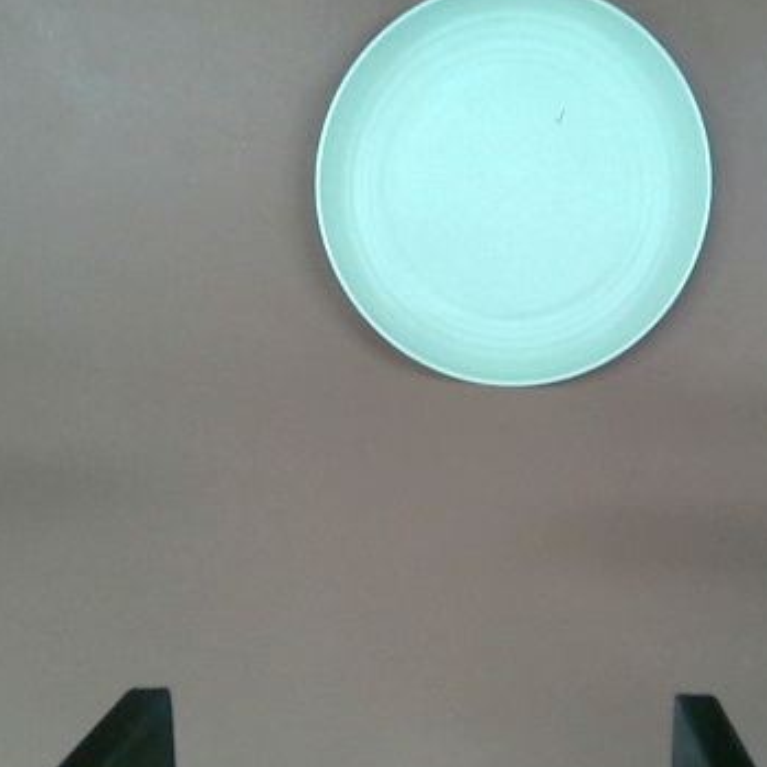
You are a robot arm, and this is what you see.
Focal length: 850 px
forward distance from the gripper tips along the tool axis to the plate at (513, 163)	35.8 cm
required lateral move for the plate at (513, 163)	right
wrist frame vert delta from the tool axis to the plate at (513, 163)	up by 16.1 cm
